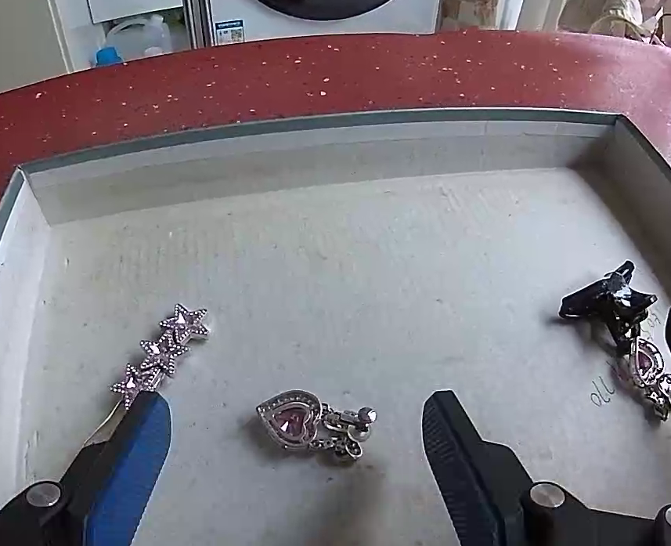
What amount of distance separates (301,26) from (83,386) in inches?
43.92

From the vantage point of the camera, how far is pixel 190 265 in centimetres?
17.9

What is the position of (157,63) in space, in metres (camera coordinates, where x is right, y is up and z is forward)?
(-0.116, 0.141, 0.285)

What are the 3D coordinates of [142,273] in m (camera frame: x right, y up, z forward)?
(-0.074, 0.000, 0.176)

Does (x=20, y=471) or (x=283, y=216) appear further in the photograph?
(x=283, y=216)

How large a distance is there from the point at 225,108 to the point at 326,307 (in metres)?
0.144

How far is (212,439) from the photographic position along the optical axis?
0.138 m

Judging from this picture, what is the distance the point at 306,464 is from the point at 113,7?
3.748 feet

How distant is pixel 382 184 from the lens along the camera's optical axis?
0.694 ft

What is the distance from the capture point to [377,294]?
17.5 cm

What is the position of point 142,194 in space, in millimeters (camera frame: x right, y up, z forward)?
(-81, 33, 190)

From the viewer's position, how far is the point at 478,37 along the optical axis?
1.092ft

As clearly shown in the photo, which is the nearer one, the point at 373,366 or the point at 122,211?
the point at 373,366

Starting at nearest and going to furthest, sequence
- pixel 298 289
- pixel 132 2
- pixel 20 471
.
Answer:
pixel 20 471 < pixel 298 289 < pixel 132 2

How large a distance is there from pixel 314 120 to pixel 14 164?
172mm

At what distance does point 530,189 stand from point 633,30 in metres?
0.680

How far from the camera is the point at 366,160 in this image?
8.06 inches

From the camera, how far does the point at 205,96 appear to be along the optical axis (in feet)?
0.853

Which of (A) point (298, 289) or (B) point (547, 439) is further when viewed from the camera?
(A) point (298, 289)

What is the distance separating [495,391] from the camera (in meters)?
0.153

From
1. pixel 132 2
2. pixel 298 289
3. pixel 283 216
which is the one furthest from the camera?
pixel 132 2

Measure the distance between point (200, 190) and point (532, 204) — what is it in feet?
0.491

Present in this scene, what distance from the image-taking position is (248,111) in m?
0.250
